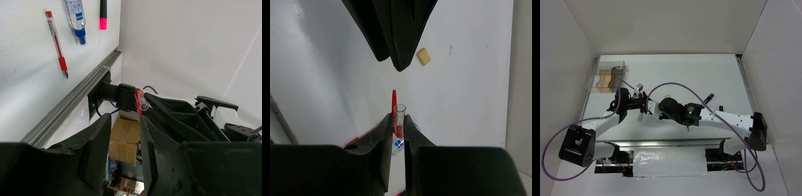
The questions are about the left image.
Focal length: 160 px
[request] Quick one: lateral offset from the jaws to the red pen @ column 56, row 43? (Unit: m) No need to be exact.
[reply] Left by 0.13 m.
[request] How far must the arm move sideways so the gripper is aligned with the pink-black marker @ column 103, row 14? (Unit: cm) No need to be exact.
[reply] Left by 8 cm.
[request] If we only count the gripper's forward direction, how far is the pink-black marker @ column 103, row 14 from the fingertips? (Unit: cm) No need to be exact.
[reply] 40 cm.
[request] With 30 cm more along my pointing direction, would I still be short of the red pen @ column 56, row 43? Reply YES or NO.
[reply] NO.
